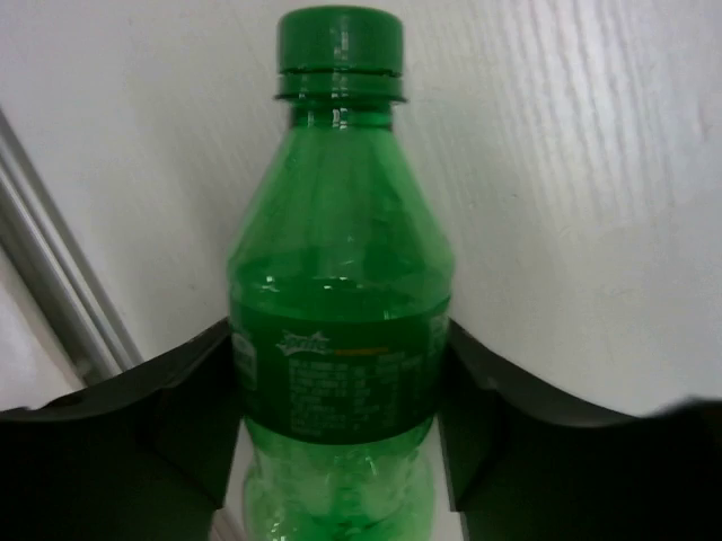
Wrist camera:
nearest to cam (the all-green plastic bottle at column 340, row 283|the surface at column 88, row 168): the all-green plastic bottle at column 340, row 283
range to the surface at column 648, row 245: 0.139 metres
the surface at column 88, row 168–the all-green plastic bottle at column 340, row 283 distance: 0.123 metres
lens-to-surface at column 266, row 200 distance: 0.109 metres
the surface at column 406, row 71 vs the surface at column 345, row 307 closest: the surface at column 345, row 307
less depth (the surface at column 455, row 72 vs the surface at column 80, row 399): the surface at column 80, row 399
